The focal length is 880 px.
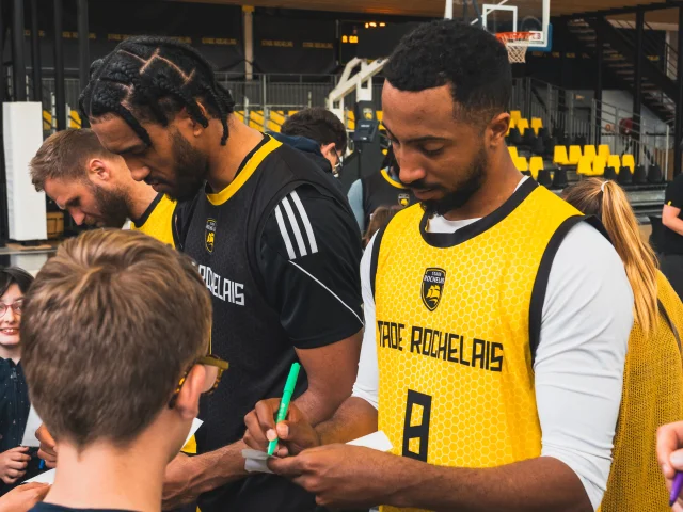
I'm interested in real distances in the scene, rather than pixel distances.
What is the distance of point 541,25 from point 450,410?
44.4 feet

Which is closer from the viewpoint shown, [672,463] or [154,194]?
[672,463]

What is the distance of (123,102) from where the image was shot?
2.09m

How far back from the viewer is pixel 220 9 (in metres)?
17.6

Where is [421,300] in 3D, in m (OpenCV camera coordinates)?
(0.16, 0.09, 1.72)

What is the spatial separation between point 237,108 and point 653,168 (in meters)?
7.97

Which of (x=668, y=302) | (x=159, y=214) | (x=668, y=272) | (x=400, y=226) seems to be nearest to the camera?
(x=400, y=226)

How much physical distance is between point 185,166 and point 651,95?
22015mm

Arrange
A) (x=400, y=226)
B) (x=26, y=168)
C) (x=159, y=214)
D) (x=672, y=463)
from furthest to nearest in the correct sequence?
(x=26, y=168) > (x=159, y=214) > (x=400, y=226) > (x=672, y=463)

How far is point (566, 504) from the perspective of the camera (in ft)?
4.96

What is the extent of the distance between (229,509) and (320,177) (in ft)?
2.83

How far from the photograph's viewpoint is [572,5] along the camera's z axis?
18.9 meters

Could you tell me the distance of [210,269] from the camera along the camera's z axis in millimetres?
2180

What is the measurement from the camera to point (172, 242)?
9.10 ft

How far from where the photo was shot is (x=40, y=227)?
10766 millimetres

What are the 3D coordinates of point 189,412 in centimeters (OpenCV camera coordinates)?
(-24, 24, 137)

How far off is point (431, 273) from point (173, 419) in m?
0.61

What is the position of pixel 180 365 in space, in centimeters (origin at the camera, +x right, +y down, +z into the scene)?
(-24, 16, 132)

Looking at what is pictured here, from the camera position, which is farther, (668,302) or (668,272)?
(668,272)

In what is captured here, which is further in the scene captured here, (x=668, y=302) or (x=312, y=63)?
(x=312, y=63)

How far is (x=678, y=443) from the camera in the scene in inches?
53.7

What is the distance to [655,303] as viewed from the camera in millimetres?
2340

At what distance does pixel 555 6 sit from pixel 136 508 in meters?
19.2
